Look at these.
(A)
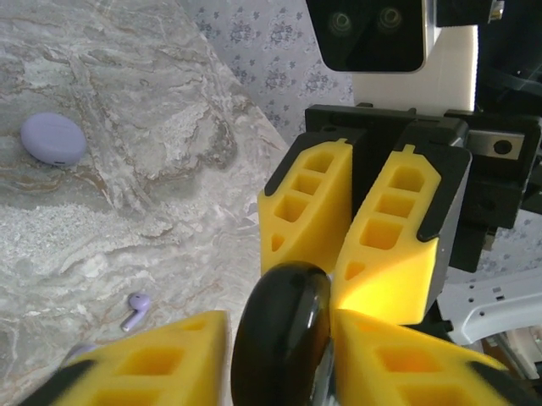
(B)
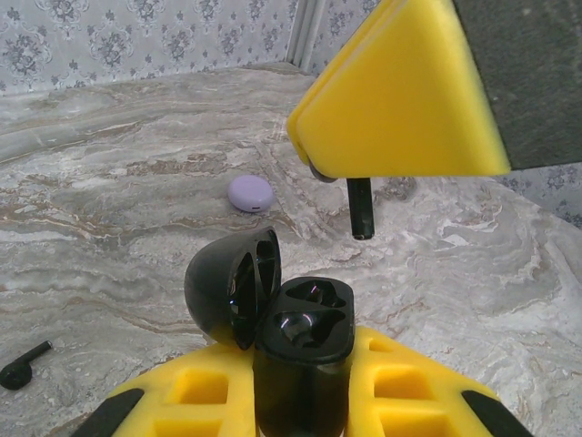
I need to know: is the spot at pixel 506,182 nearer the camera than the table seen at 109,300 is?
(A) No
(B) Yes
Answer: A
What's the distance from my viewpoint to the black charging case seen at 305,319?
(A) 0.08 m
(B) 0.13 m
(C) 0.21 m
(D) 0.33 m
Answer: A
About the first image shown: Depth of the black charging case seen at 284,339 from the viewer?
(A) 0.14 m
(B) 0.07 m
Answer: B
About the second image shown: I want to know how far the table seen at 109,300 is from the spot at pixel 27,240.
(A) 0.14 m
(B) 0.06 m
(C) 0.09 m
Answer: C
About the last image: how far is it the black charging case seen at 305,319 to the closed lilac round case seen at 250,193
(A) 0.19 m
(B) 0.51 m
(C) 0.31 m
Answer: C
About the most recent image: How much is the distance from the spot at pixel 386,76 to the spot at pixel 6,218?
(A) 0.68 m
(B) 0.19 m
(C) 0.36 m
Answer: C
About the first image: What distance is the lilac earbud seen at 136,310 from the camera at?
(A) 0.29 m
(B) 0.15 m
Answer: A
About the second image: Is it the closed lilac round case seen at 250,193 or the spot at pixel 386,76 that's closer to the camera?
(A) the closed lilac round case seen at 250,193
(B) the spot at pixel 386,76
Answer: B
